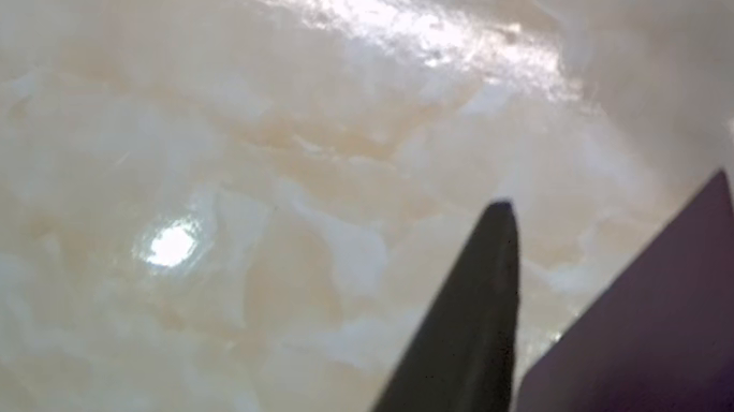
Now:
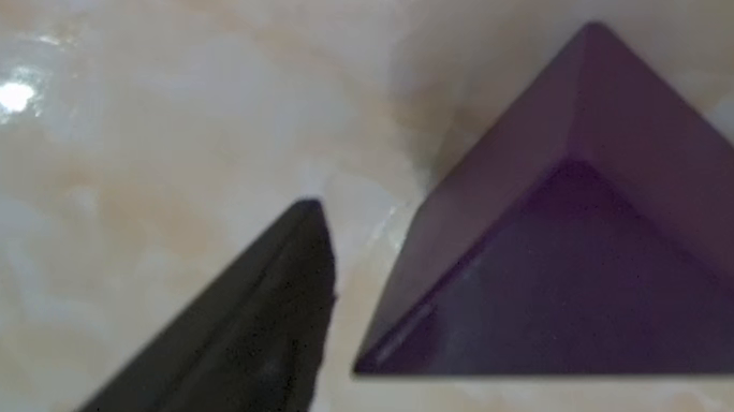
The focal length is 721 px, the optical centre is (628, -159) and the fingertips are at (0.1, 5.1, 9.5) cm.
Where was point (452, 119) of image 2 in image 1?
[291, 129]
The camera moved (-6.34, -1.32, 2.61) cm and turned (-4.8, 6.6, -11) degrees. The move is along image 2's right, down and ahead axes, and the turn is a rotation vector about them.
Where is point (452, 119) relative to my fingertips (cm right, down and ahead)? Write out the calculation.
Same point in image 1: (291, 129)
Lens distortion: small
With the camera's turn undone = (291, 129) rotated by (4.8, -6.6, 11) degrees = (148, -1)
Parallax in x = 148 - 452 = -304 px
Pixels from centre = 148 - 628 = -480 px
Depth = (focal length * move right - pixels from centre * move ahead) / parallax = (721 * (-6.34) - (-480) * 2.61) / (-304) = (-4571.14 - (-1252.8)) / (-304) = -3318.34 / (-304) = 10.9 cm
Right of the camera: about -2.7 cm
Down from the camera: about 3.9 cm
From the fingertips = (right, down, depth) - fingertips = (-2.7, 3.9, 10.9) - (0.1, 5.1, 9.5) = (-2.8, -1.2, 1.4) cm
Would the fingertips close on that exact spot? no
